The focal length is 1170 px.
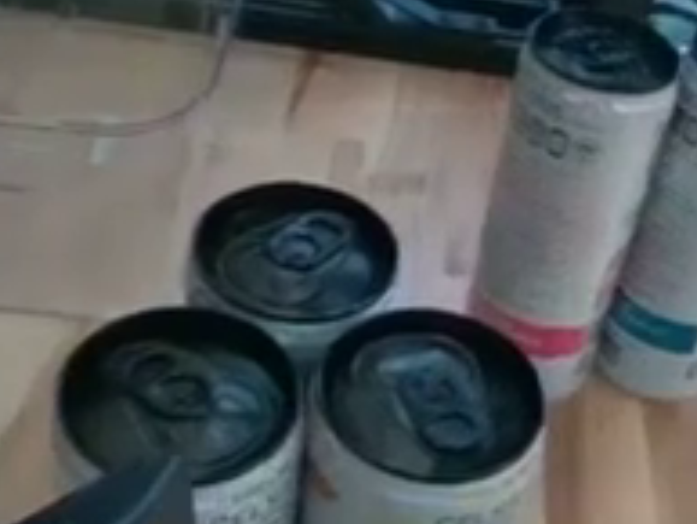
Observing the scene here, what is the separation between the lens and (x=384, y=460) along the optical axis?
10.35 inches

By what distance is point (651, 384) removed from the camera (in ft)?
1.600

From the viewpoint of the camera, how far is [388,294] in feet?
0.996

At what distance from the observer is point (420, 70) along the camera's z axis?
2.234 ft

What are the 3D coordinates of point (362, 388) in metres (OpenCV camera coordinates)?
(0.004, 0.030, 0.278)

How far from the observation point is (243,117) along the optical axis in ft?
2.056

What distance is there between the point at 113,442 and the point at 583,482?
250 millimetres

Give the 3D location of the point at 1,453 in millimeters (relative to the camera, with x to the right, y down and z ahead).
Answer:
(-127, 71, 445)

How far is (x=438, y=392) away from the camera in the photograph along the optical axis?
0.279m

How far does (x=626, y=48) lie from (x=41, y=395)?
25.9cm

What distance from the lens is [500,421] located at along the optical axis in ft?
0.899

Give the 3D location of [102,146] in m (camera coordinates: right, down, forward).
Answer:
(-0.089, -0.042, 0.441)

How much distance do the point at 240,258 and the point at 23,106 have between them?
13.61 inches

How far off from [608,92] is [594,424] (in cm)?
15.6

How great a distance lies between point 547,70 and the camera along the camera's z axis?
0.399 meters

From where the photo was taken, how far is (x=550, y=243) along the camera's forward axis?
1.415 feet

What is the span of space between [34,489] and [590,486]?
0.211 metres
